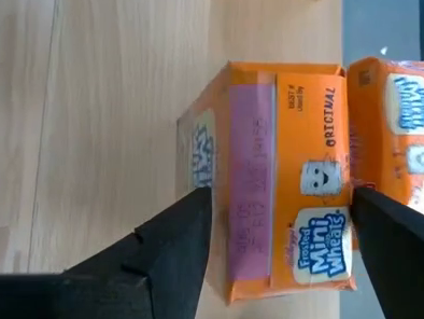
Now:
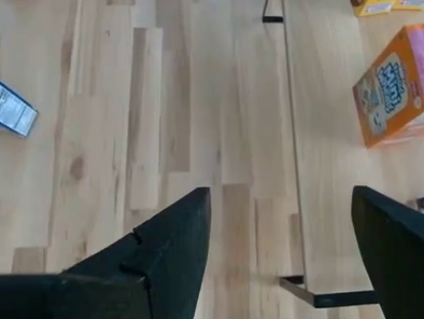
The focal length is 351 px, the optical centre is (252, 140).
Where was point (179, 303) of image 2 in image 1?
on the gripper
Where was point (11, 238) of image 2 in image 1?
out of view
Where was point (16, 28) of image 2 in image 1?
out of view
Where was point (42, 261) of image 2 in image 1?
out of view
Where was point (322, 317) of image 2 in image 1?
out of view
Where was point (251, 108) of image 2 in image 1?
[32, 95]
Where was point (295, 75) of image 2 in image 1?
[56, 84]
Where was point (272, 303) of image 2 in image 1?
out of view
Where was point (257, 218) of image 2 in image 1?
hidden
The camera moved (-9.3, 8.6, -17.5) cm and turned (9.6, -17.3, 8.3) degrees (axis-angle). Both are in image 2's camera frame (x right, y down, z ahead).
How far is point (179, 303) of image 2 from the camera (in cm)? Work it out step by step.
Same point in image 1: it moves with the camera, so can't triangulate
Estimated depth ~ 7.6 cm
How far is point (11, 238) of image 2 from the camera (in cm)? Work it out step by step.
Same point in image 1: out of view, so can't triangulate
Estimated depth ~ 44.2 cm
